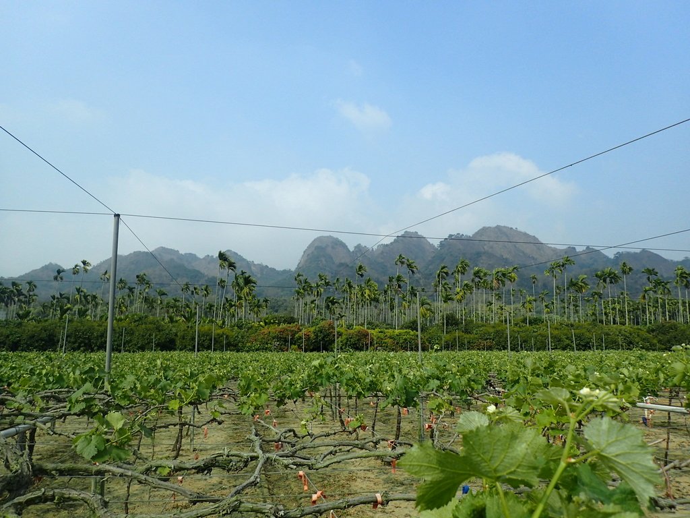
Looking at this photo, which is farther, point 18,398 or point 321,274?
point 321,274

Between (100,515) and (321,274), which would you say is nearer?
(100,515)

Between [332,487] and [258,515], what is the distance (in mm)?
4920

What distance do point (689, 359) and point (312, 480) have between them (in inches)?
227

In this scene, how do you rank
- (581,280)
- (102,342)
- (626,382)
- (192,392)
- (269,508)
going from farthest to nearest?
1. (581,280)
2. (102,342)
3. (192,392)
4. (626,382)
5. (269,508)

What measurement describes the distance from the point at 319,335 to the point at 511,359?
27.8m

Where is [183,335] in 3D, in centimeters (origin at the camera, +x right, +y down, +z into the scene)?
(-1551, 735, 4097)

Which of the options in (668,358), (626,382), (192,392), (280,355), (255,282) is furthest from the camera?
(255,282)

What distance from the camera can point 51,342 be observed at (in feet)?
128

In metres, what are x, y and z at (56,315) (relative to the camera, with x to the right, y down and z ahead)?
(-46.44, 9.05, 68.56)

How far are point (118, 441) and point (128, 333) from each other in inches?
1623

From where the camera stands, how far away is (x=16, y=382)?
759 centimetres

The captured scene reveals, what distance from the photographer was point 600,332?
4756cm

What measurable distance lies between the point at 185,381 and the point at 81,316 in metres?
64.2

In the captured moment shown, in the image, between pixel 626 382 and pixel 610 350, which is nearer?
pixel 626 382

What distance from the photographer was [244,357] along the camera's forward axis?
2167 cm

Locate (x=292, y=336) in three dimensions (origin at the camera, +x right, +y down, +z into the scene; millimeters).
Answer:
(-5153, 7613, 42062)

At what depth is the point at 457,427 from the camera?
816 millimetres

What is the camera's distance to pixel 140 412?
19.6 ft

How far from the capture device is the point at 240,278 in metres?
65.2

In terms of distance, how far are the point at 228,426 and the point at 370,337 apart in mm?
30915

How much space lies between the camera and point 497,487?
72cm

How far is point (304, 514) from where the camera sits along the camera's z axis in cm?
215
